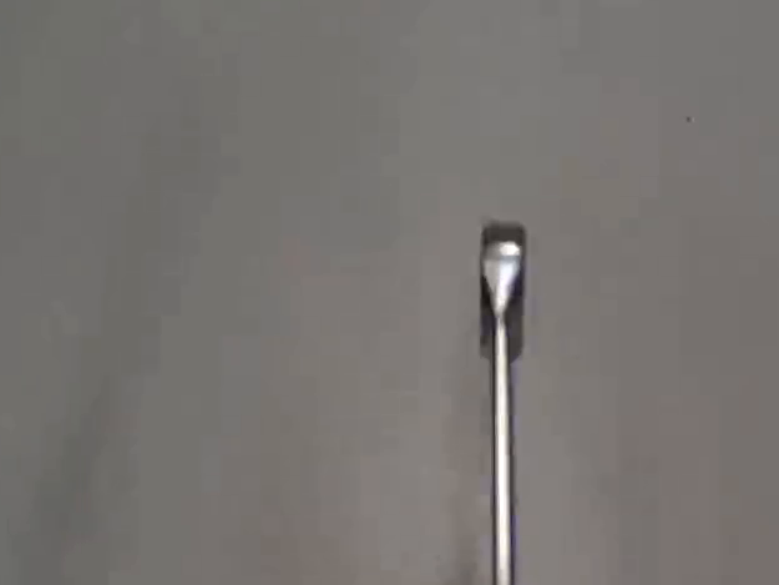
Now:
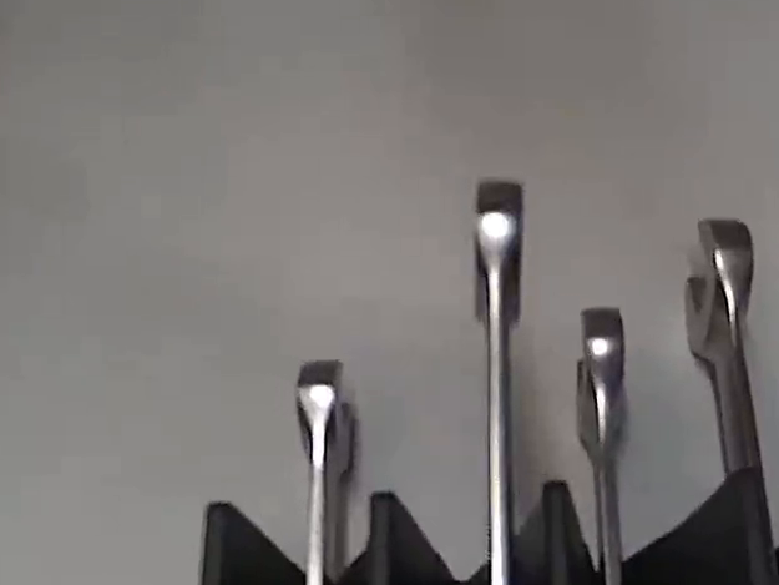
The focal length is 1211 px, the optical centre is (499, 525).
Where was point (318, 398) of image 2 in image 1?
out of view
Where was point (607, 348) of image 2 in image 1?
out of view
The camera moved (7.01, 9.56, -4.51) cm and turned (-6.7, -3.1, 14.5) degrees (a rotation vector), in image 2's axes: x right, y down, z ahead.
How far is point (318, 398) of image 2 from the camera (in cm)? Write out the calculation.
Match in image 1: out of view, so can't triangulate
Depth by eye ≈ 16.5 cm
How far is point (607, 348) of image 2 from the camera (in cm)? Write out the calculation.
Match in image 1: out of view, so can't triangulate
Depth by eye ≈ 16.3 cm
